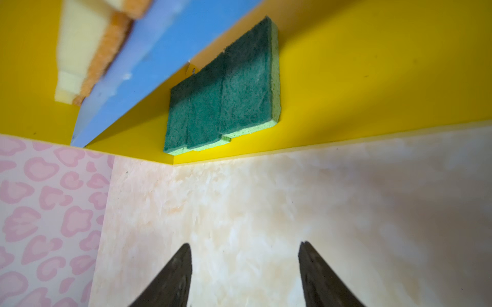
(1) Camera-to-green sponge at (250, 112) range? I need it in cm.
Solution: About 17.9 cm.
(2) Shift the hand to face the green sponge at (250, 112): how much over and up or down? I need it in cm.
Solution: Right: 0.8 cm, up: 4.3 cm.
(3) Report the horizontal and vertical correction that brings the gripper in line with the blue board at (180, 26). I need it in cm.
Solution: Left: 1.8 cm, up: 9.6 cm.
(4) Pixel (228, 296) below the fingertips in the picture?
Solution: Yes.
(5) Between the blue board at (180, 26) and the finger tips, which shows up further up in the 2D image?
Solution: The blue board at (180, 26).
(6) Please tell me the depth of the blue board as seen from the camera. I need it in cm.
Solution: About 4.9 cm.
